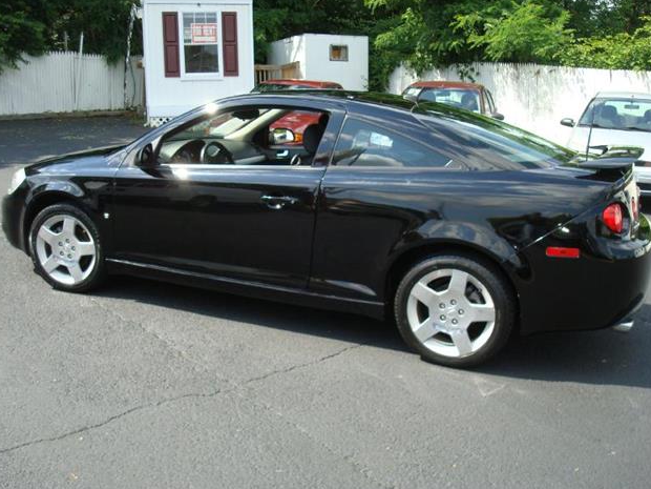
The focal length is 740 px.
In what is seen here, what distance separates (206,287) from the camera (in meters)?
5.22

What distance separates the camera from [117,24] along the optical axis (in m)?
24.0

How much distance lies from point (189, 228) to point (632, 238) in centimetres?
288

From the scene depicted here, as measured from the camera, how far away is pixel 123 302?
5654 millimetres

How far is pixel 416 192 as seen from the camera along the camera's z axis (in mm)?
4461

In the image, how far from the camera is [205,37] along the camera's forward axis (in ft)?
65.5

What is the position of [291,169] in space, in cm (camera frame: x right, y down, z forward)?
(-22, -49, 486)

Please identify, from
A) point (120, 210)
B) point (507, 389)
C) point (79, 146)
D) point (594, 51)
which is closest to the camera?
point (507, 389)

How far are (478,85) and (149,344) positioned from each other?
35.7 ft

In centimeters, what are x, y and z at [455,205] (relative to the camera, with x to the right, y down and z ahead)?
(76, -23, 435)

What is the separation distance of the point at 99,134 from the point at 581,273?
1622 centimetres

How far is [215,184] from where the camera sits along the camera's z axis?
5.04 m

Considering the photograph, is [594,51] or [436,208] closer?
[436,208]

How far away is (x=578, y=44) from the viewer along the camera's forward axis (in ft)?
64.2

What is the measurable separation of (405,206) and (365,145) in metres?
0.53

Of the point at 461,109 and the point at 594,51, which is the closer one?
the point at 461,109

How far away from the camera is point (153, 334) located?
16.5 feet

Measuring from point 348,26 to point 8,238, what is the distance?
23775 millimetres

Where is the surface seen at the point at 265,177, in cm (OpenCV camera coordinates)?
(-40, -44, 490)

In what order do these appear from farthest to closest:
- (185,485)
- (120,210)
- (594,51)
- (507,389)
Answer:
(594,51)
(120,210)
(507,389)
(185,485)

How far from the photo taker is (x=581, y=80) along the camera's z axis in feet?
59.3

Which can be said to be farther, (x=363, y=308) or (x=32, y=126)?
(x=32, y=126)

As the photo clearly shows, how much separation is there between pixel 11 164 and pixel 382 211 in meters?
10.5
